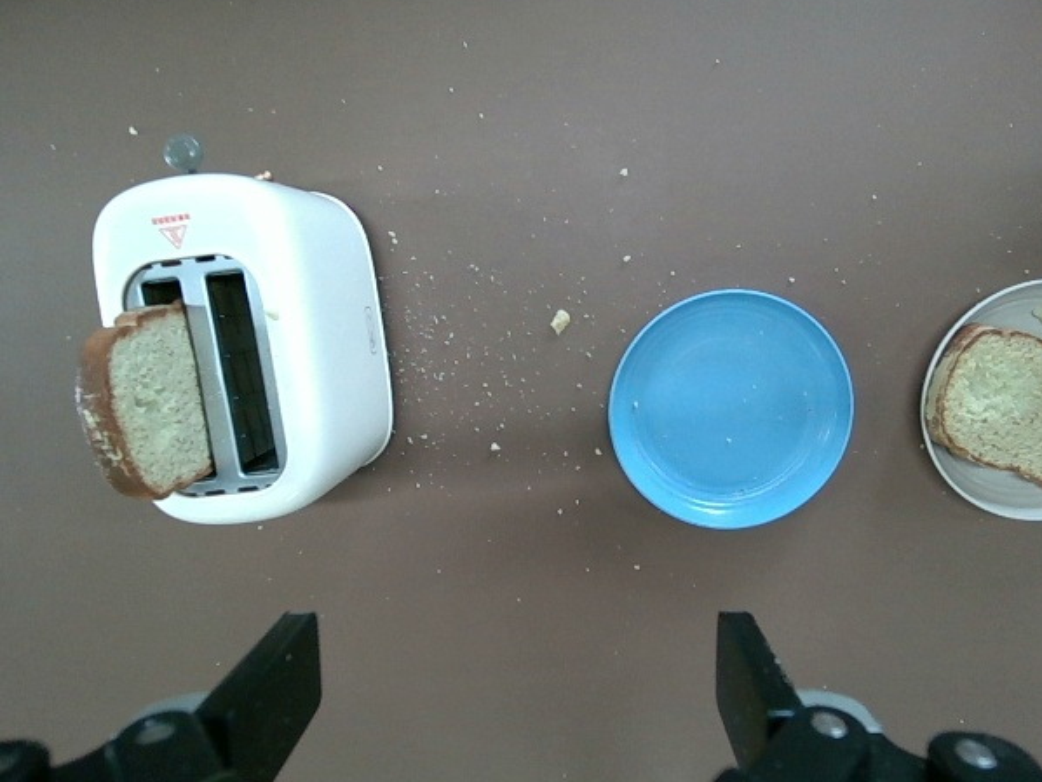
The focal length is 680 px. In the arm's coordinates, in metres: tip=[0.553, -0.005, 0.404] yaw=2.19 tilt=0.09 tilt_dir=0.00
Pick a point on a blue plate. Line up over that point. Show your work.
Blue plate: at (729, 408)
Spot straight below the gripper: (577, 366)
Gap right in the picture: about 0.126 m
Gap up in the picture: about -0.037 m
Picture right, in the arm's axes = (cos(yaw), sin(yaw)) = (cos(2.19), sin(2.19)) = (-0.580, 0.814)
Picture up, in the arm's axes = (-sin(yaw), cos(yaw)) = (-0.814, -0.580)
Move = gap right * picture right + gap up * picture up = 0.126 * (-0.580, 0.814) + (-0.037) * (-0.814, -0.580) = (-0.043, 0.124) m
Goal = tip + move = (0.553, -0.005) + (-0.043, 0.124) = (0.510, 0.119) m
Length of the move = sqrt((-0.043)^2 + 0.124^2) = 0.131 m
Lined up before moving (within 0.02 m)? 0.131 >= 0.02, so no
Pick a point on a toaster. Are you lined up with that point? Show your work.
Toaster: at (265, 260)
Spot straight below the gripper: (577, 366)
Gap right in the picture: about -0.181 m
Gap up in the picture: about 0.094 m
Picture right, in the arm's axes = (cos(yaw), sin(yaw)) = (cos(2.19), sin(2.19)) = (-0.580, 0.814)
Picture up, in the arm's axes = (-sin(yaw), cos(yaw)) = (-0.814, -0.580)
Move = gap right * picture right + gap up * picture up = -0.181 * (-0.580, 0.814) + 0.094 * (-0.814, -0.580) = (0.028, -0.202) m
Goal = tip + move = (0.553, -0.005) + (0.028, -0.202) = (0.581, -0.207) m
Length of the move = sqrt(0.028^2 + (-0.202)^2) = 0.204 m
Lined up (within 0.02 m)? 0.204 >= 0.02, so no
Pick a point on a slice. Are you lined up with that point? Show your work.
Slice: at (142, 408)
Spot straight below the gripper: (577, 366)
Gap right in the picture: about -0.235 m
Gap up in the picture: about 0.014 m (measured parallel to the ground, though from here the point appears below the landing spot)
Picture right, in the arm's axes = (cos(yaw), sin(yaw)) = (cos(2.19), sin(2.19)) = (-0.580, 0.814)
Picture up, in the arm's axes = (-sin(yaw), cos(yaw)) = (-0.814, -0.580)
Move = gap right * picture right + gap up * picture up = -0.235 * (-0.580, 0.814) + 0.014 * (-0.814, -0.580) = (0.125, -0.199) m
Goal = tip + move = (0.553, -0.005) + (0.125, -0.199) = (0.678, -0.204) m
Length of the move = sqrt(0.125^2 + (-0.199)^2) = 0.235 m
Lined up (within 0.02 m)? 0.235 >= 0.02, so no
